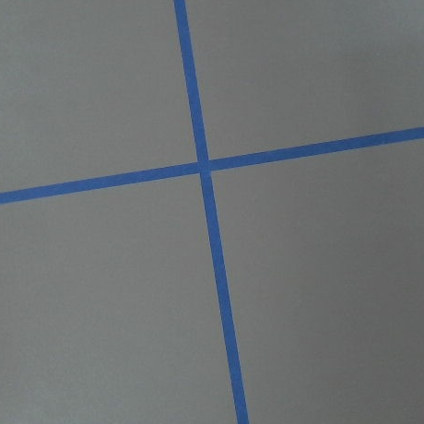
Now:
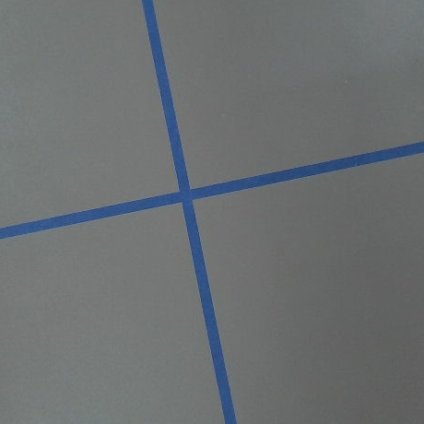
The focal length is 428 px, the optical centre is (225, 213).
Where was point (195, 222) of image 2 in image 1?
[213, 195]
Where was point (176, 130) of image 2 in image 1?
[197, 97]
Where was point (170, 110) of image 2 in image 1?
[192, 75]
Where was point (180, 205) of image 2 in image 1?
[197, 176]
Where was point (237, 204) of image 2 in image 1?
[257, 178]
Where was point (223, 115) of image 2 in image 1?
[247, 84]
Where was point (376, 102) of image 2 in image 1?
[409, 78]
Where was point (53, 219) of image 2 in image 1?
[64, 184]
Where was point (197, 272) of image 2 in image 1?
[212, 246]
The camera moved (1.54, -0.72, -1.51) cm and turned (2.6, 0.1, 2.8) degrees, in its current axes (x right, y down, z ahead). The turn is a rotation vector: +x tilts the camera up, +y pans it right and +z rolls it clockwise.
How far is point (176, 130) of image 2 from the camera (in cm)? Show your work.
Match in image 1: (197, 97)
Lens distortion: small
With the camera's turn undone = (197, 97) rotated by (-2.6, -0.1, -2.8) degrees = (191, 119)
Parallax in x = 191 - 176 = 15 px
Pixels from centre = 191 - 225 = -34 px
Depth = (focal length × move right - pixels from centre × move ahead) / parallax = (428 × 1.54 - (-34) × (-1.51)) / 15 = (659.12 - 51.34) / 15 = 607.78 / 15 = 40.5 cm
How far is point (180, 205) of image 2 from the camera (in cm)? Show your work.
Match in image 1: (197, 176)
Lens distortion: small
With the camera's turn undone = (197, 176) rotated by (-2.6, -0.1, -2.8) degrees = (195, 197)
Parallax in x = 195 - 180 = 15 px
Pixels from centre = 195 - 225 = -30 px
Depth = (focal length × move right - pixels from centre × move ahead) / parallax = (428 × 1.54 - (-30) × (-1.51)) / 15 = (659.12 - 45.3) / 15 = 613.82 / 15 = 40.9 cm
